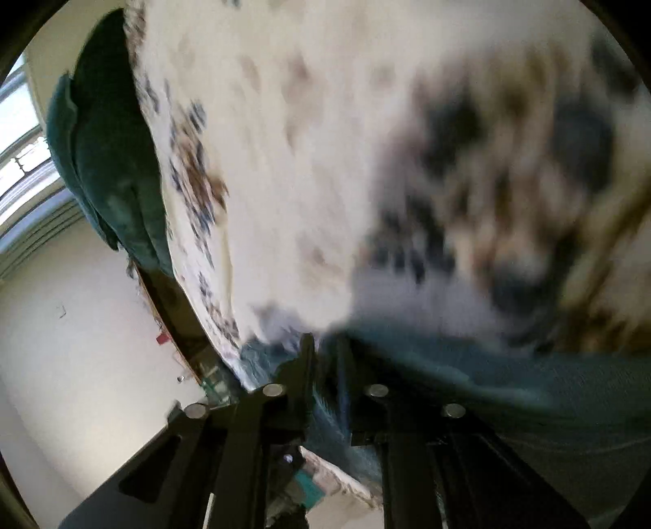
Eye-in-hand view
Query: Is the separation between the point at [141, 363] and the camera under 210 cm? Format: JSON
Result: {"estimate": true}
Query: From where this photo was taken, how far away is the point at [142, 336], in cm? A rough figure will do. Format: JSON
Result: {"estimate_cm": 146}
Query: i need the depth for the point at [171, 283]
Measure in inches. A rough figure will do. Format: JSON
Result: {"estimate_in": 62}
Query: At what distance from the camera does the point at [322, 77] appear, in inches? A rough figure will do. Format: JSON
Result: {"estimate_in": 3}
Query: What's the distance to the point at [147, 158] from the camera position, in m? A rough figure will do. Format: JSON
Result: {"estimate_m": 0.46}
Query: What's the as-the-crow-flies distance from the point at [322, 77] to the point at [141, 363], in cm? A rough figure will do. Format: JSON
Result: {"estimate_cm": 202}
